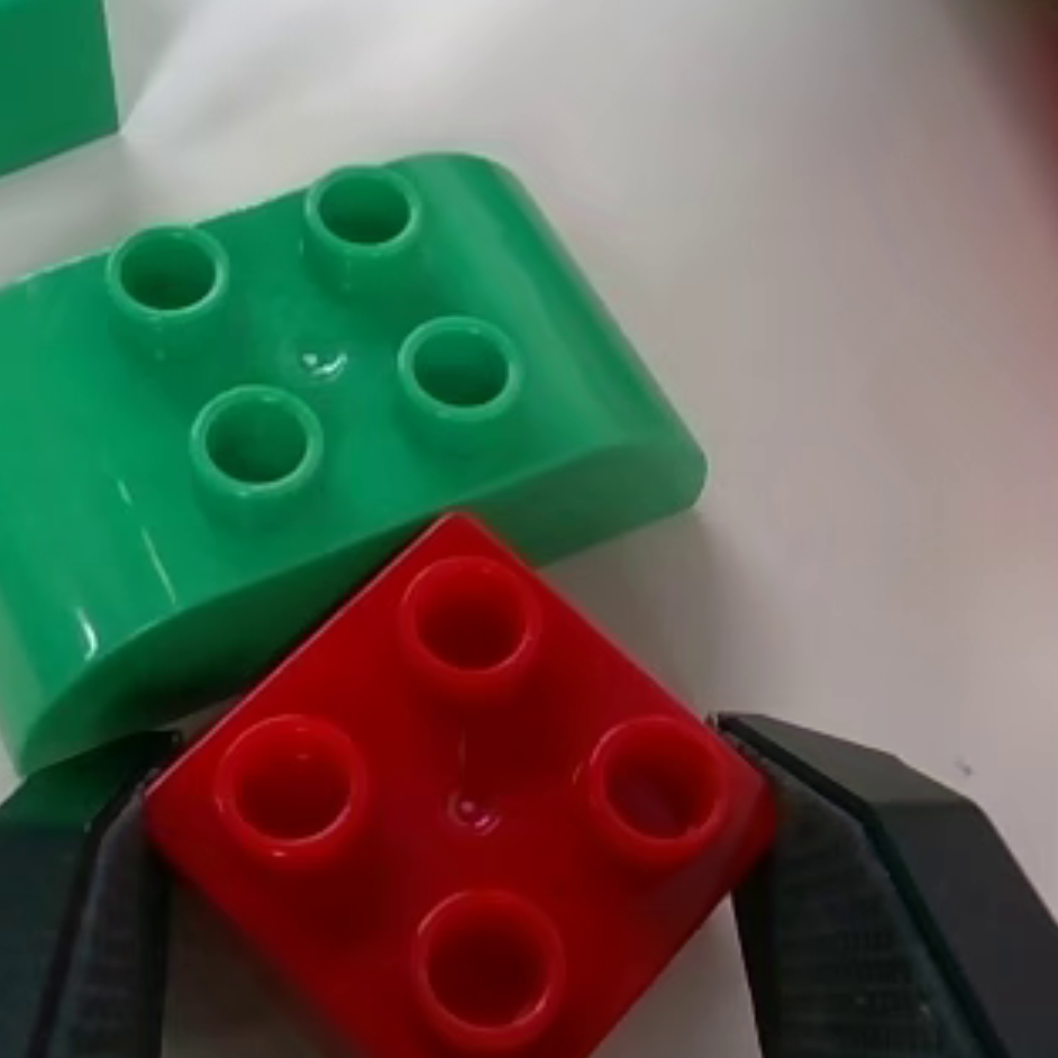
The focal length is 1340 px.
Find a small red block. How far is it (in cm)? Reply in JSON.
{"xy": [470, 827], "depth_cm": 8.5}
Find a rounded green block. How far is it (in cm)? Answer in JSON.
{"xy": [288, 443], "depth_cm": 9.3}
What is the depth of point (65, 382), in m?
0.096
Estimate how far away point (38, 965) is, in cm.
6.9
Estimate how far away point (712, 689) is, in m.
0.111
